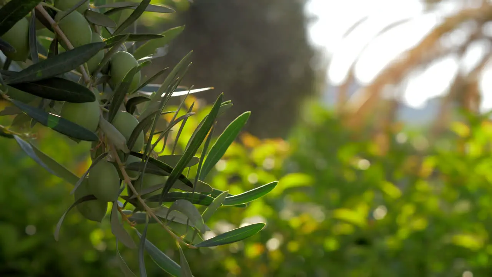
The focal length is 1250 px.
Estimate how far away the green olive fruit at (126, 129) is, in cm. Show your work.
Edge pixels: (117, 112), (143, 146)
Real size ~ 2.5 cm
Apparent size = sqrt((143 - 117)**2 + (146 - 112)**2) = 43 px
Distance = focal length * real size / apparent size = 1250 * 2.5 / 43 = 72.7 cm
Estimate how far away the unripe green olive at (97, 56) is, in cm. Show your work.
Edge pixels: (98, 34), (91, 73)
Real size ~ 2.4 cm
Apparent size = sqrt((98 - 91)**2 + (73 - 34)**2) = 40 px
Distance = focal length * real size / apparent size = 1250 * 2.4 / 40 = 75.0 cm
